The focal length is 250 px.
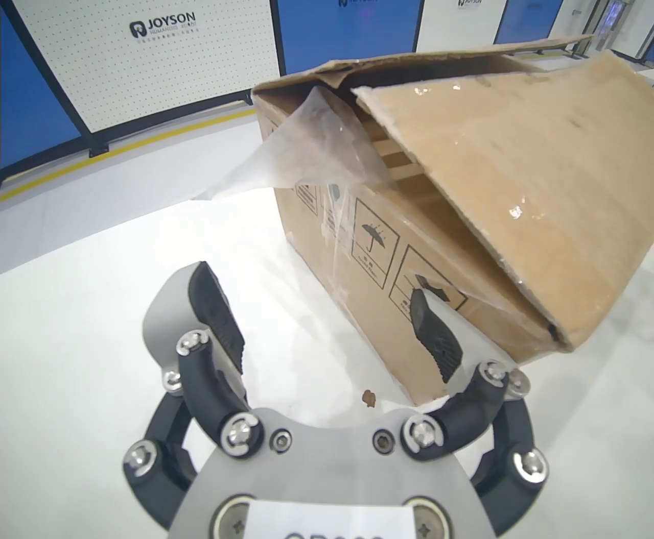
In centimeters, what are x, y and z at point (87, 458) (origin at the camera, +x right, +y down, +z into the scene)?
(-20.3, 15.6, 18.1)

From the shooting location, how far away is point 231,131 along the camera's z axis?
5.702 ft

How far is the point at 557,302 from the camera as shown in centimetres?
7.8

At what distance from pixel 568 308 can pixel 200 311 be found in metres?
0.130

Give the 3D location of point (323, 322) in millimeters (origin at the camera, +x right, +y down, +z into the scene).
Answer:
(-10, 54, 249)

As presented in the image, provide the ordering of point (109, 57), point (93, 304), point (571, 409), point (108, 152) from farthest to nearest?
point (108, 152)
point (109, 57)
point (93, 304)
point (571, 409)

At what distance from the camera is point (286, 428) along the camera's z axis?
0.063 m

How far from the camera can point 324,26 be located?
72.04 inches

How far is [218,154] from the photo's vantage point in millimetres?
1574

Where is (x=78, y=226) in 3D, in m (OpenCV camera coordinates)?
(-1.357, -0.230, 1.218)

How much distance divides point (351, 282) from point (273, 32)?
93.38 inches

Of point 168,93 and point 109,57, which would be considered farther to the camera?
point 168,93

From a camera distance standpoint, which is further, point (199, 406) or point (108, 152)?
point (108, 152)

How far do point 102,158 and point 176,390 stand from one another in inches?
89.80

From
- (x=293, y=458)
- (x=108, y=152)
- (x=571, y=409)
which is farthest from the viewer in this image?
(x=108, y=152)

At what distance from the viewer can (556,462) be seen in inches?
6.88

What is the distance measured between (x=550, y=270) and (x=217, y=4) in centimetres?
234.9

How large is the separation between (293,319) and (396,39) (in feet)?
9.899

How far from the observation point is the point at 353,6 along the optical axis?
1.813 m

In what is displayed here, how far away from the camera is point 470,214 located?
0.302ft

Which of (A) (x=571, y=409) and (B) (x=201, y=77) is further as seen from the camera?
(B) (x=201, y=77)

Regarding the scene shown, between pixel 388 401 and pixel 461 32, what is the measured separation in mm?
3767

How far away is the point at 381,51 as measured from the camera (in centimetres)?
219.5
